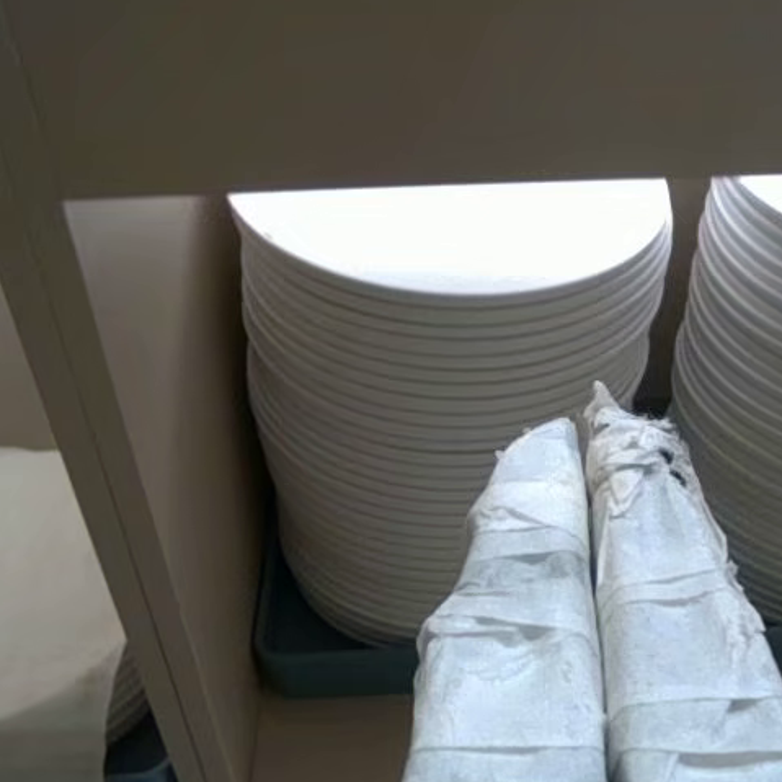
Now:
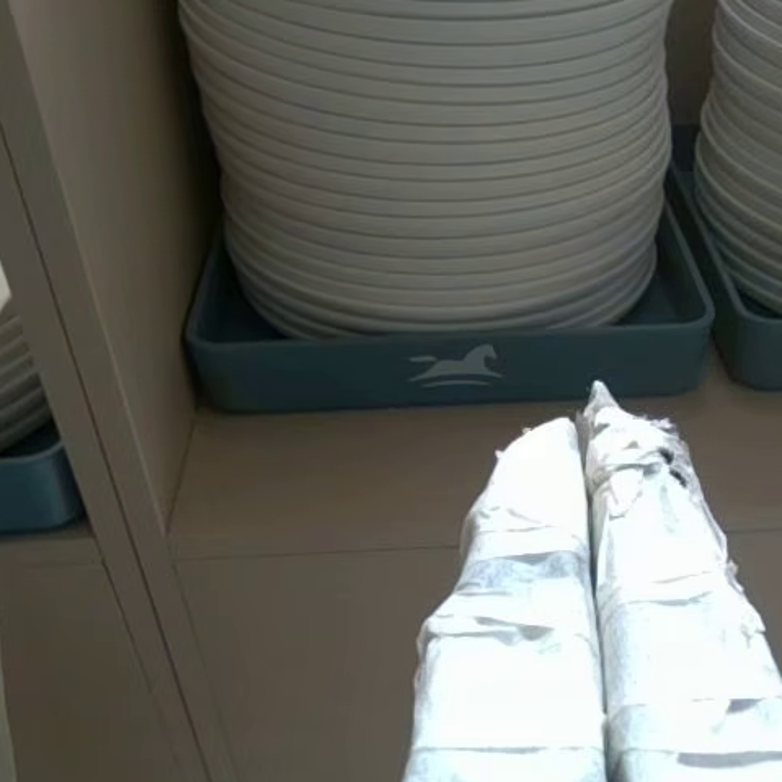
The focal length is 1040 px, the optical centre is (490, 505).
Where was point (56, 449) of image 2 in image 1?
[165, 762]
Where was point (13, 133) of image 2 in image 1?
[153, 599]
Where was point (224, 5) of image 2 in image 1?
[290, 424]
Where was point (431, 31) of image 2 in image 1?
[449, 458]
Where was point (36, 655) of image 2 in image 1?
out of view
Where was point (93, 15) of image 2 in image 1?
[199, 471]
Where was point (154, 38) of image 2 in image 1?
[234, 434]
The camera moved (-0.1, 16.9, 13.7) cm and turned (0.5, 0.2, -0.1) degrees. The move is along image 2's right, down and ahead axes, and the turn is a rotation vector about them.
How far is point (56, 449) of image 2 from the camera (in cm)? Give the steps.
In image 1: (165, 762)
Lens distortion: small
Corrected for the turn = (165, 762) rotated by (-0.5, -0.2, 0.1) degrees = (160, 771)
Shift in y = 771 - 449 = 322 px
Pixels from centre = 771 - 505 = 266 px
Depth = (focal length × move down - pixels from centre × move ahead) / shift = (1040 × 16.9 - 266 × 13.7) / 322 = (17576 - 3644.2) / 322 = 13931.8 / 322 = 43.3 cm
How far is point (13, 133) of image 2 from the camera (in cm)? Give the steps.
In image 1: (153, 599)
Lens distortion: small
Corrected for the turn = (153, 599) rotated by (-0.5, -0.2, 0.1) degrees = (149, 608)
Shift in y = 608 - 133 = 475 px
Pixels from centre = 608 - 505 = 103 px
Depth = (focal length × move down - pixels from centre × move ahead) / shift = (1040 × 16.9 - 103 × 13.7) / 475 = (17576 - 1411.1) / 475 = 16164.9 / 475 = 34.0 cm
